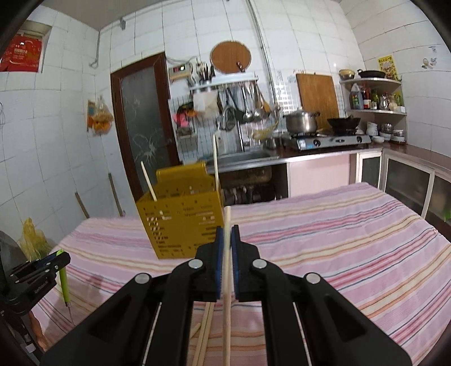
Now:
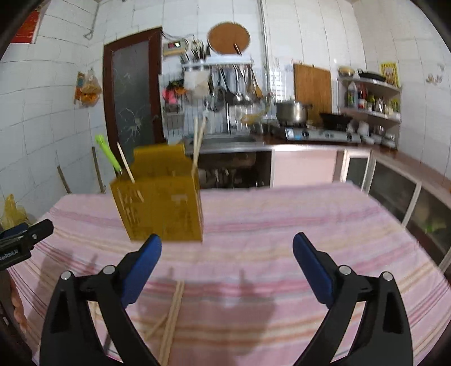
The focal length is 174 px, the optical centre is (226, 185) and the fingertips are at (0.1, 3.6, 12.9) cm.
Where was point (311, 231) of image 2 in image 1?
[334, 233]
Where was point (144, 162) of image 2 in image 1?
[167, 181]
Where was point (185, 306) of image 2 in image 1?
[217, 315]
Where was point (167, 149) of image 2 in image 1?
[189, 168]
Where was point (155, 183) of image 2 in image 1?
[180, 201]
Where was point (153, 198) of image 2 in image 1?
[179, 215]
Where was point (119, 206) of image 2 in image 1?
[145, 225]
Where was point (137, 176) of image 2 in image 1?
[162, 196]
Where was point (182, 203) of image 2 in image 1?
[208, 219]
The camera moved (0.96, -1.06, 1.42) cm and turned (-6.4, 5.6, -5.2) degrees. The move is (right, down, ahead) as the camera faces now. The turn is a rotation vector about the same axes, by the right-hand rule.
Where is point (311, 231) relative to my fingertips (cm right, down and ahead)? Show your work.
Match in image 1: (334, 233)
Lens distortion: too large to triangulate
Depth by eye ≈ 30.1 cm
Right of the camera ≈ 16.6 cm
Down from the camera ≈ 9.1 cm
Offset = (right, down, depth) − fingertips = (16.6, 9.1, 30.1) − (0.1, 3.6, 12.9) = (16.5, 5.5, 17.2) cm
Is that point where the fingertips would close? no
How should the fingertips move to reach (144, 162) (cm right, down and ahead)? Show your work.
Match in image 1: (167, 181)
Lens distortion: small
Corrected for the turn = (167, 181) rotated by (6.4, -5.6, 5.2) degrees = (148, 154)
Shift in y = 154 − 162 = -8 px, too small to triangulate
Depth by eye ≈ 31.2 cm
Right of the camera ≈ -16.1 cm
Down from the camera ≈ -4.5 cm
Offset = (right, down, depth) − fingertips = (-16.1, -4.5, 31.2) − (0.1, 3.6, 12.9) = (-16.2, -8.1, 18.3) cm
Is that point where the fingertips would close? no
